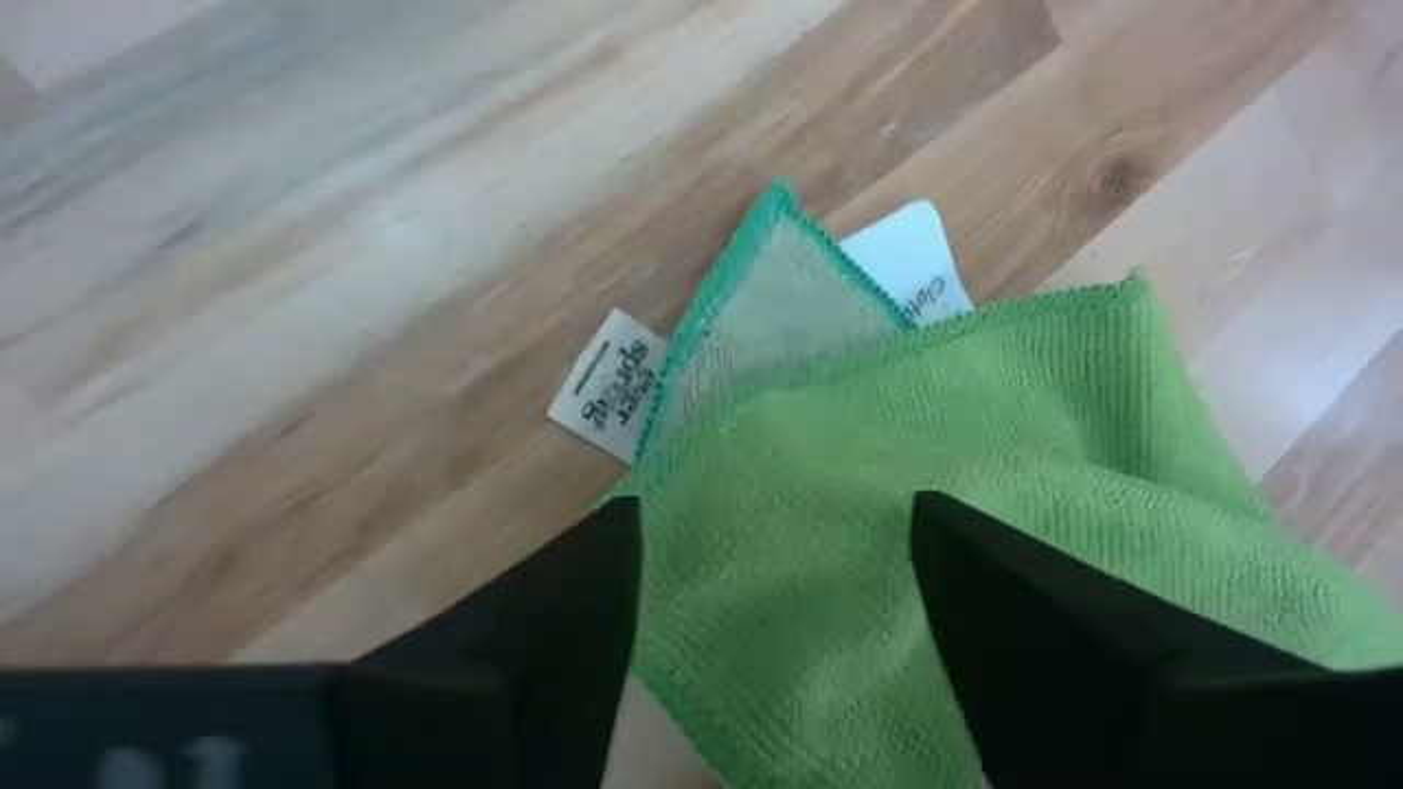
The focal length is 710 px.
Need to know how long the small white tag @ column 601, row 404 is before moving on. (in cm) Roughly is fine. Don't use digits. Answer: Two centimetres.
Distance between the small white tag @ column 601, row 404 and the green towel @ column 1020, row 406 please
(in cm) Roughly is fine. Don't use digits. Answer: Nine centimetres.
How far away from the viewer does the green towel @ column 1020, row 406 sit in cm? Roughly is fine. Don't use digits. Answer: Fifteen centimetres.
